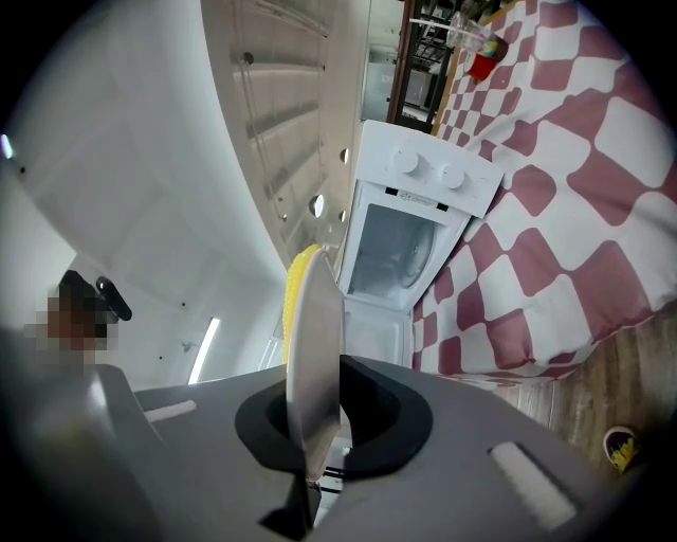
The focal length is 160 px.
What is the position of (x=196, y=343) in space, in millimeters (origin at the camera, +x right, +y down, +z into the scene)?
(-2577, 1255, 2170)

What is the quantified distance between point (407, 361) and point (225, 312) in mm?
3502

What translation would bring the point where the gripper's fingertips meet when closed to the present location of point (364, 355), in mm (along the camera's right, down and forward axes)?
(72, 157, 278)

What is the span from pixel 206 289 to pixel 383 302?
3208 mm

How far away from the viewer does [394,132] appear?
0.594 feet

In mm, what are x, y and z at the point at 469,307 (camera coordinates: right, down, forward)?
(238, 62, 242)

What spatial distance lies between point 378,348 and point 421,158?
0.429 meters

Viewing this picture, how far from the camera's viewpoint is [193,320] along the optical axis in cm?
215.4

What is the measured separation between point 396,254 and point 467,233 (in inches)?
14.02

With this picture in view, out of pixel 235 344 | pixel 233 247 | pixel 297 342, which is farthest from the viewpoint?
pixel 235 344

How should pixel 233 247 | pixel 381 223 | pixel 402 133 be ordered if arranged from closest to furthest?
pixel 402 133
pixel 381 223
pixel 233 247

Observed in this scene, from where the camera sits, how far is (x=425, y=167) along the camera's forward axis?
203 millimetres

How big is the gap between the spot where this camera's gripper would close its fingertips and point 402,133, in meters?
0.284

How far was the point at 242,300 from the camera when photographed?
3154 mm

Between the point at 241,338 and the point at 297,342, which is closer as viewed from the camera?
the point at 297,342

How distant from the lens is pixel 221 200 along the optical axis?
1510 mm

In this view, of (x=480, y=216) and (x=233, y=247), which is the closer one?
(x=480, y=216)

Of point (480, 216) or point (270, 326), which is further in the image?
point (270, 326)

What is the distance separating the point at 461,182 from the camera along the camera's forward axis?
190 millimetres

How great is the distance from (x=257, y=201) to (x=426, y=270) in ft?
5.762

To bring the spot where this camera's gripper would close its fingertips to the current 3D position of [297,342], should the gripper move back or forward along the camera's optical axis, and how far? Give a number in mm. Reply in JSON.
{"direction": "back", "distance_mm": 31}

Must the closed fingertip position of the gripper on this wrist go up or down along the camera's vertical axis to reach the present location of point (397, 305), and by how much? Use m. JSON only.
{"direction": "down", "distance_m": 0.047}

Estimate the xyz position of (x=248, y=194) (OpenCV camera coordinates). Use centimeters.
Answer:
(-91.8, -80.3, 138.5)

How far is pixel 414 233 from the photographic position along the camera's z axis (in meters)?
0.512

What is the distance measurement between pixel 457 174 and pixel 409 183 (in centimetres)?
7.6

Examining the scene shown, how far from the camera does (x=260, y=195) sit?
153.0cm

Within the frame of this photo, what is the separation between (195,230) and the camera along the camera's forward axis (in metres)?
2.114
